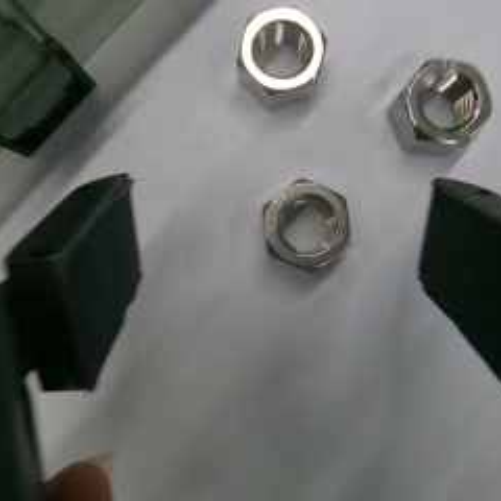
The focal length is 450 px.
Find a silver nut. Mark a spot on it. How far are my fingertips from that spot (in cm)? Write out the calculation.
Where the fingertips would meet: pixel (274, 231), depth ~ 10.8 cm
Silver nut: pixel (280, 28), depth ~ 11.4 cm
Forward = object depth - fingertip depth = 11.4 - 10.8 = 0.6 cm
Right of the fingertips ~ 0.2 cm
Down from the fingertips ~ -5.1 cm
Straight-line distance = sqrt(forward**2 + right**2 + down**2) = sqrt(0.6**2 + 0.2**2 + (-5.1)**2) = 5.1 cm
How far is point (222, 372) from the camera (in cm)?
12.1
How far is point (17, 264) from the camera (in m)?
0.070
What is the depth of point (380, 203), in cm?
12.2
